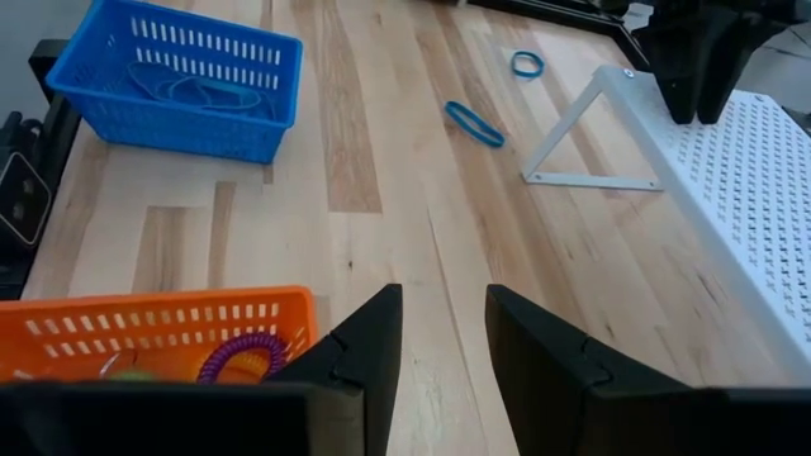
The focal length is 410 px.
Suppose two copies of the white perforated stand at (730, 165) slid sideways at the same speed in opposite directions. Which way, left or right, is the one that exits the photo last going?
a. left
b. right
=> a
If only the right half of the picture were kept, would the part of the blue basket at (142, 46) be cropped out?
a. no
b. yes
=> b
